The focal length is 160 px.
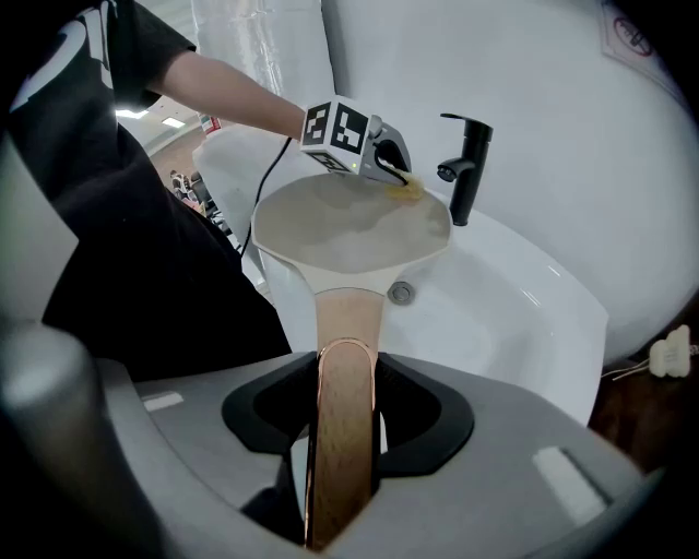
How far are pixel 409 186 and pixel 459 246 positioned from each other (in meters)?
0.144

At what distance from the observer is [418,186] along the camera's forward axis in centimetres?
26.8

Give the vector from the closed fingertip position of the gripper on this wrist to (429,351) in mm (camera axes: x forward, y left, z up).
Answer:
(131, -136, -69)

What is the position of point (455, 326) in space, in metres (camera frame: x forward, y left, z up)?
(0.239, -0.176, -0.085)

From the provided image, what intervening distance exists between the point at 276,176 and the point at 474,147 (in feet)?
1.650

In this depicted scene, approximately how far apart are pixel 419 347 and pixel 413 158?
46.0cm

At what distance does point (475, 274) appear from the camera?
242mm

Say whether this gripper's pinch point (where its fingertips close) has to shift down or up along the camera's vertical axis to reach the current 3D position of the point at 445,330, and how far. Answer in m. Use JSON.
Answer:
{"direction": "down", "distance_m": 0.038}

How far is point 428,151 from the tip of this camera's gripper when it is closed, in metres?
0.472

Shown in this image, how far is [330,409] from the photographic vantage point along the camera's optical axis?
2.86 inches

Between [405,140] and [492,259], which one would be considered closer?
[492,259]

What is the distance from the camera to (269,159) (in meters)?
0.399

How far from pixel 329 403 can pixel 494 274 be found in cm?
29.5

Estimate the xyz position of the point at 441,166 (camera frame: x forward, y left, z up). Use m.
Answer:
(0.175, -0.120, 0.143)

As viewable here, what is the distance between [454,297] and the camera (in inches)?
10.03

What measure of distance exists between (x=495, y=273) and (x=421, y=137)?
0.365 meters

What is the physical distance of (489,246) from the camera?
241mm

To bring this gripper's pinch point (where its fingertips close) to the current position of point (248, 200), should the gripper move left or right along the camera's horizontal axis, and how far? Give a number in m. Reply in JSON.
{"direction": "left", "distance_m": 0.298}

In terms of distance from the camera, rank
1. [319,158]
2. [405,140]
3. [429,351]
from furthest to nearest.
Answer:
[405,140], [429,351], [319,158]

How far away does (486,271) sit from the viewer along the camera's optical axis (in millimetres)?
230

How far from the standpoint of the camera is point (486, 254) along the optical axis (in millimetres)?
235

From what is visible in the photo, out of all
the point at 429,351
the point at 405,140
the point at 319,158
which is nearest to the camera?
the point at 319,158

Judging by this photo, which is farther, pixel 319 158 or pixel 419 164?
pixel 419 164

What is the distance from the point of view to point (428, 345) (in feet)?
0.793

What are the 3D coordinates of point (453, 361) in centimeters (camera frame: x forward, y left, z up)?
(21.6, -16.4, -13.6)

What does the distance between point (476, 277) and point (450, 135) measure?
312 millimetres

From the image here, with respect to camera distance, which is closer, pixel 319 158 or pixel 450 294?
pixel 319 158
